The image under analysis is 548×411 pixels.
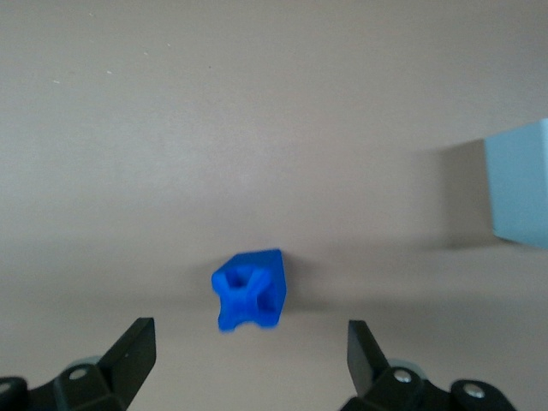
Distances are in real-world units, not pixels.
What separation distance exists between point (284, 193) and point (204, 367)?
196mm

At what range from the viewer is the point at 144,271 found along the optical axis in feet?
1.102

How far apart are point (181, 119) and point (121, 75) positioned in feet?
0.253

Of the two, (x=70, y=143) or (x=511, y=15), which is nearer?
(x=511, y=15)

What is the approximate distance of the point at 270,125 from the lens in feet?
1.035

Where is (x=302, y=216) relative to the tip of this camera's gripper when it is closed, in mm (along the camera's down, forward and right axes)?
(-44, 162, 33)

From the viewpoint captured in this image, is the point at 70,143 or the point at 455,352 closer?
the point at 455,352

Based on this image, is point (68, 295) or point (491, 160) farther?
point (68, 295)

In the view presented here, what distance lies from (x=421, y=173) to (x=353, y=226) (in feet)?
0.260

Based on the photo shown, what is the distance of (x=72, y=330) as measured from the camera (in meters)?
0.348

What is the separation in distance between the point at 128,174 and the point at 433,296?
0.320 m

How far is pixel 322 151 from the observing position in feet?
1.022

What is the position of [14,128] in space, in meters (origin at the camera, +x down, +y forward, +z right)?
(-0.082, 0.344, -0.277)

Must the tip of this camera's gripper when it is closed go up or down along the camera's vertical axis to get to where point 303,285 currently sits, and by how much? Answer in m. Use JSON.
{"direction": "down", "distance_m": 0.024}

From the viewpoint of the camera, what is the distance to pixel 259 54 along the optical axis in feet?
1.027

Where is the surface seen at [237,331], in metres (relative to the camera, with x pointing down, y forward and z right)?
(0.126, 0.329, -0.040)

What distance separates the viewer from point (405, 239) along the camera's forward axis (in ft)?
1.008

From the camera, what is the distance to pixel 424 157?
11.88 inches

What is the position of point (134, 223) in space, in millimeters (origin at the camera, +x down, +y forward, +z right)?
(18, 335, -146)

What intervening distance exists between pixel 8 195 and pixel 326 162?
336 mm

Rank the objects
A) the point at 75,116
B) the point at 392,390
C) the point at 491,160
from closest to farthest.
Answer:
the point at 392,390 → the point at 491,160 → the point at 75,116

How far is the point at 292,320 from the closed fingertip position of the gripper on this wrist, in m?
0.179

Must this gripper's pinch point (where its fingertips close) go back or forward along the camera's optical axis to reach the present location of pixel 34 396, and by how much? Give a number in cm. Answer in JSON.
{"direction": "back", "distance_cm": 6.0}

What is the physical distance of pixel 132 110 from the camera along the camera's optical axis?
12.95 inches

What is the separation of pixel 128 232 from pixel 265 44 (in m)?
0.231

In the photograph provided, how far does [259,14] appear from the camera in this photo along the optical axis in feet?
1.021

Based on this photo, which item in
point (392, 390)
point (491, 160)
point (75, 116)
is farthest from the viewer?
point (75, 116)
